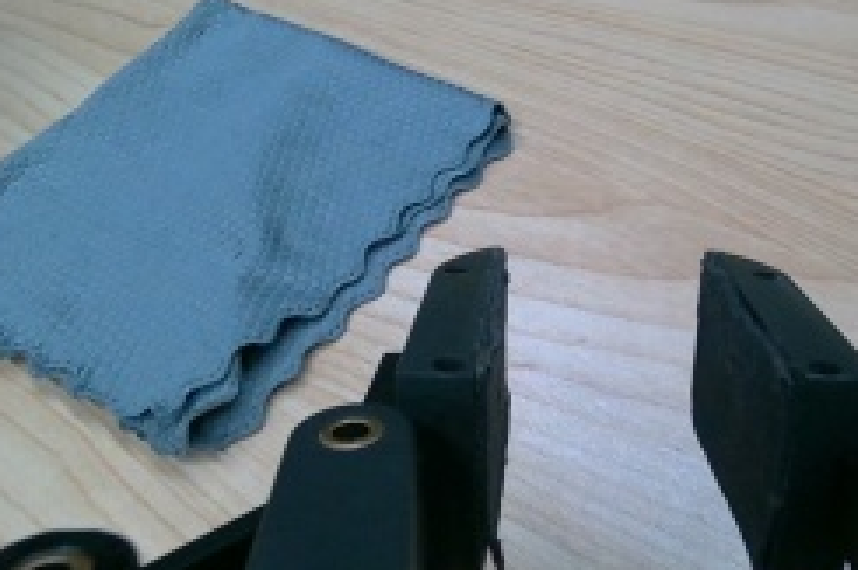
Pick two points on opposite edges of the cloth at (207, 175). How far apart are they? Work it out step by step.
Actual span: about 12.6 cm
Opposite edges: (32, 369), (331, 40)
Span in the image = sqrt((331 - 32)^2 + (369 - 40)^2) = 445 px
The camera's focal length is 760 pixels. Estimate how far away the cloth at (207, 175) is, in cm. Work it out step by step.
Distance from the camera = focal length * actual span / span in the image = 760 * 12.6 / 445 = 21.5 cm
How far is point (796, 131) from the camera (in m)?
0.200
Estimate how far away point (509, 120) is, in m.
0.212
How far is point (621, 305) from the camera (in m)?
0.170
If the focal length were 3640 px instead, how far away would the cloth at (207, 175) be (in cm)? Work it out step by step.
Distance from the camera = focal length * actual span / span in the image = 3640 * 12.6 / 445 = 103.1 cm
